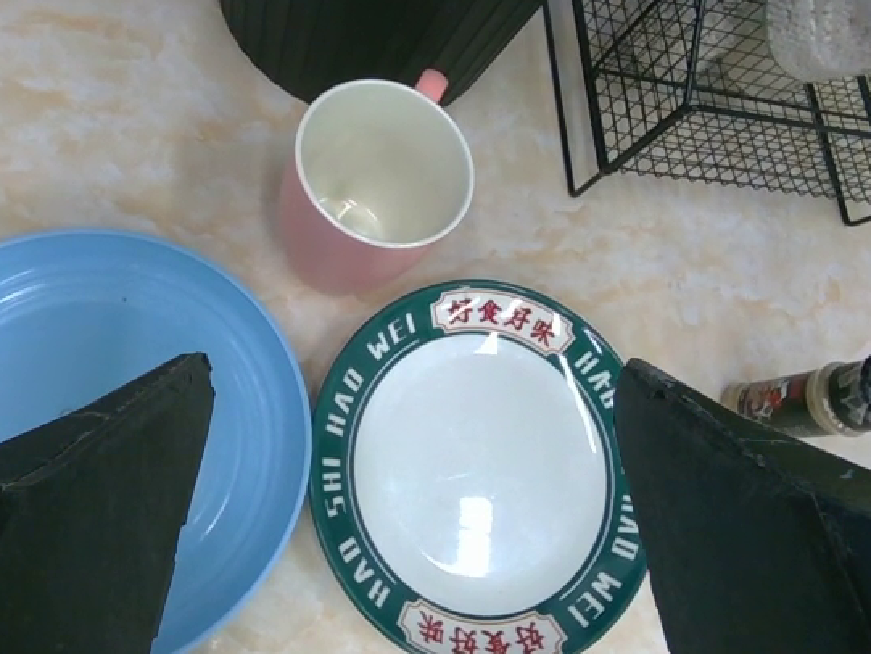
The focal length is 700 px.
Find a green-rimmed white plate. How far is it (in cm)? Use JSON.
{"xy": [469, 464], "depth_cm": 37.5}
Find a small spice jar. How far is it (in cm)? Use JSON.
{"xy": [831, 397], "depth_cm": 36.6}
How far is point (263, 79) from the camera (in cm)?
41.5
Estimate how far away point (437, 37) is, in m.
0.346
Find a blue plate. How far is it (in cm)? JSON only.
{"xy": [34, 368], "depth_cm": 32.4}
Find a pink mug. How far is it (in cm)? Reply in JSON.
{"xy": [375, 198], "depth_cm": 39.2}
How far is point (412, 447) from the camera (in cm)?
36.8
